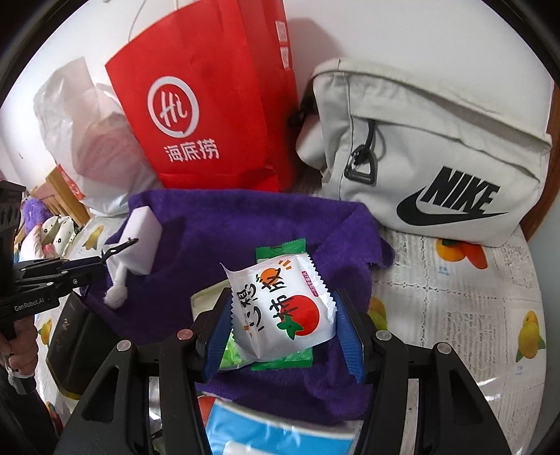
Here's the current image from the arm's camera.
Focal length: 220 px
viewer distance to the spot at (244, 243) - 246 millimeters
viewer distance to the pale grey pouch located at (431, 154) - 152 millimeters
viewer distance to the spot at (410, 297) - 182 millimeters
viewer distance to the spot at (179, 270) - 235 millimeters
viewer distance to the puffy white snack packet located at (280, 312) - 109 millimeters
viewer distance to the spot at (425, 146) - 151 millimeters
